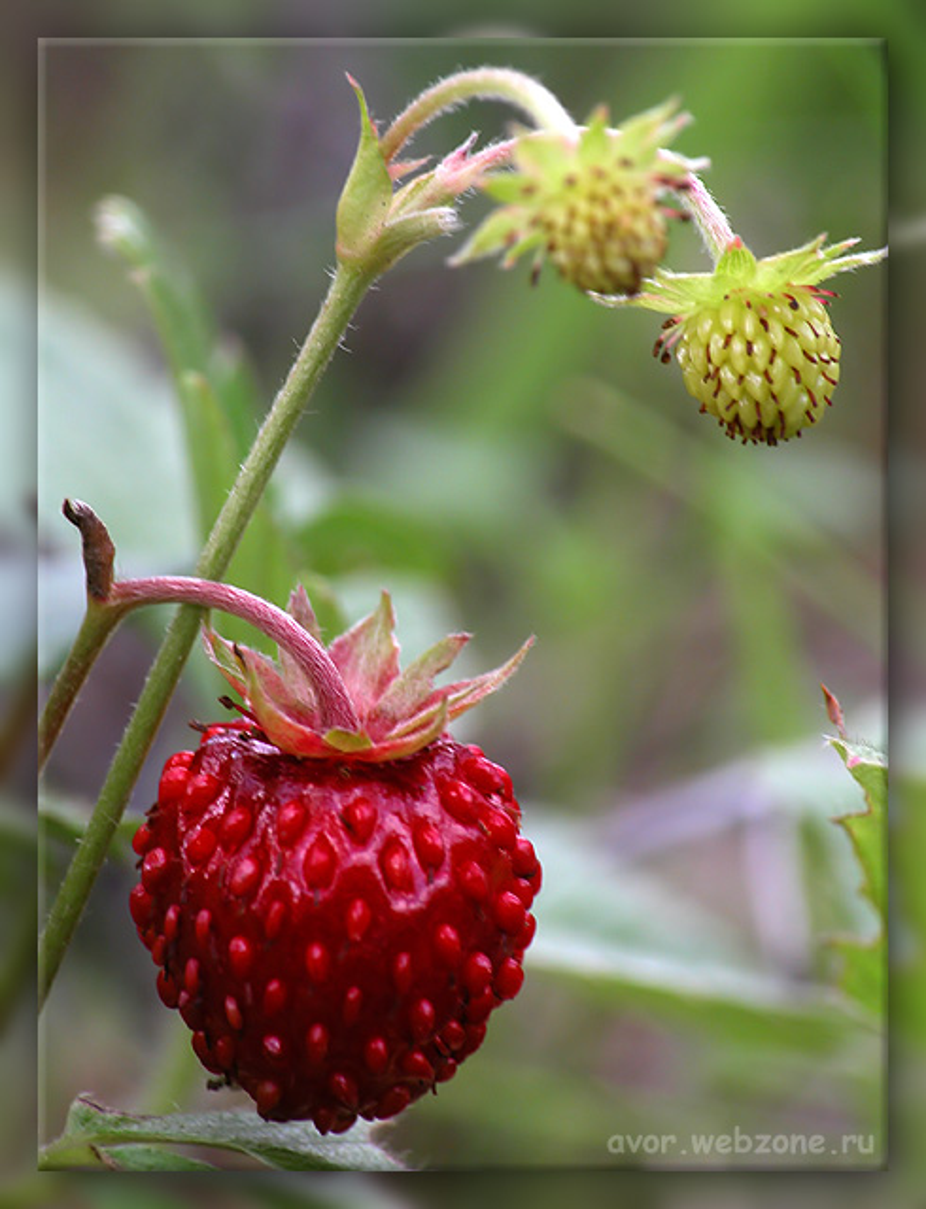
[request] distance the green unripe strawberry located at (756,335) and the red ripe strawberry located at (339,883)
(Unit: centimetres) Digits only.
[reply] 2.4
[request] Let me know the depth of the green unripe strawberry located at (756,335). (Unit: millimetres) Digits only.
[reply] 78
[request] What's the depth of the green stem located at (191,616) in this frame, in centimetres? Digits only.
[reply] 8.2
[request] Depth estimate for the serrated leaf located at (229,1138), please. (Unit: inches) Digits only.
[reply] 3.3
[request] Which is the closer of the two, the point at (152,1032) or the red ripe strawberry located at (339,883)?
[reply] red ripe strawberry located at (339,883)
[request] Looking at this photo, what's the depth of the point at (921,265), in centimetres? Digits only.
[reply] 10.4
